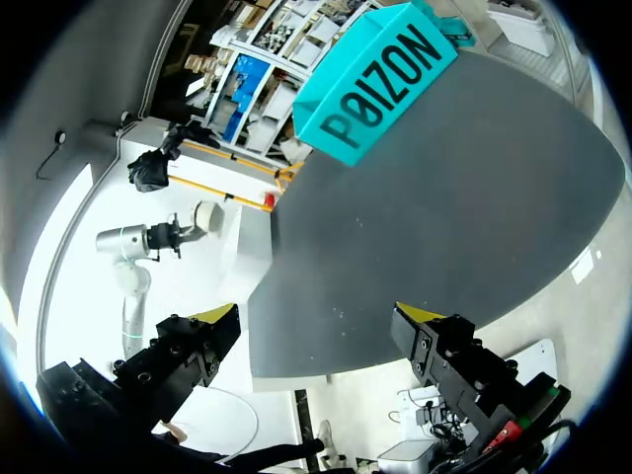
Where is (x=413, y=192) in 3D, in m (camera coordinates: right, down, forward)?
(0.159, -0.070, 0.314)

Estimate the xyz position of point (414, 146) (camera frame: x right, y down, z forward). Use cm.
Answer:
(17.8, -16.0, 32.8)

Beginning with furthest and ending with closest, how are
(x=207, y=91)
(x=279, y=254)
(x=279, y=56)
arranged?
(x=207, y=91)
(x=279, y=56)
(x=279, y=254)

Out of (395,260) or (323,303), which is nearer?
(395,260)

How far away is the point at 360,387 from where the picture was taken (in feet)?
3.494

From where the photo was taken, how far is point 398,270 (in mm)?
303

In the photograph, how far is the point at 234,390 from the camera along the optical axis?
4.016 feet

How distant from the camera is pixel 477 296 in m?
0.187

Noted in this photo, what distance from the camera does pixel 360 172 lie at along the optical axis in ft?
1.470

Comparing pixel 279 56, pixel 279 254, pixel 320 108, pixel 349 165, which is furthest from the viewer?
pixel 279 56

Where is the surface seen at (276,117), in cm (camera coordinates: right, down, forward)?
(-45.0, -131.8, 205.4)

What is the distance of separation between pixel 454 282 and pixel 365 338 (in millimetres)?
176

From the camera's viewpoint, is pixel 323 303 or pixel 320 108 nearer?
pixel 320 108

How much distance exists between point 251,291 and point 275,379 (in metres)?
0.761

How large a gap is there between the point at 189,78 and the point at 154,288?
4392 millimetres

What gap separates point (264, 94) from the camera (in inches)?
77.36

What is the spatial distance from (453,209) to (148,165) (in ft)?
6.116

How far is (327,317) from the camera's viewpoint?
0.415m

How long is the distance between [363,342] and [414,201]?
0.248 metres

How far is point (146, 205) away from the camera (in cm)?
156.7

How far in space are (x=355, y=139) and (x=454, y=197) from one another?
258 mm

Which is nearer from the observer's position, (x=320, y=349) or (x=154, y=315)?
(x=320, y=349)

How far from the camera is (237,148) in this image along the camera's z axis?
2317 mm
